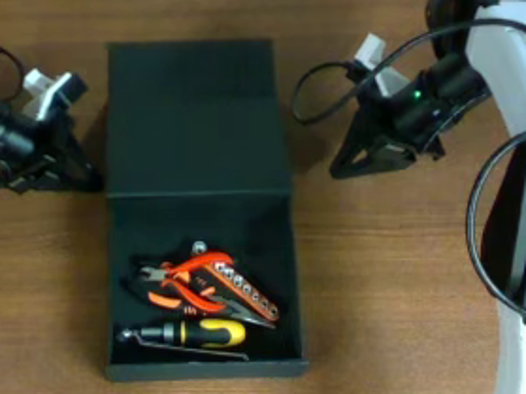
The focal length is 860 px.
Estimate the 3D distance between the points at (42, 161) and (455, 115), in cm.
40.7
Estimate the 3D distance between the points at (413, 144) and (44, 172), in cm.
37.5
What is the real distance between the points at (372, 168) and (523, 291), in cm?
29.9
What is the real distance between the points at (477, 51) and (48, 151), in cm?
40.9
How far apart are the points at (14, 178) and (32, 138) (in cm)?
5.2
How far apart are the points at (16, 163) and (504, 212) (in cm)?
47.7
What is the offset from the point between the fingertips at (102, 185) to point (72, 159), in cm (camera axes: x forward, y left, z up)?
-1.3, 3.2, 2.8
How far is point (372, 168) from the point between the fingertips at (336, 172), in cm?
5.1
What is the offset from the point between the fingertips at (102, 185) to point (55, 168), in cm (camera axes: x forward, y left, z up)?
-6.1, 4.5, 1.6
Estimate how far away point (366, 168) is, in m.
0.893
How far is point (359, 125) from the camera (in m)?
0.895
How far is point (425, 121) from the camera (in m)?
0.836
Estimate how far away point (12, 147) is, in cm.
87.0
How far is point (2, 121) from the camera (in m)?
0.861
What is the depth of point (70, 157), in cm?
93.9
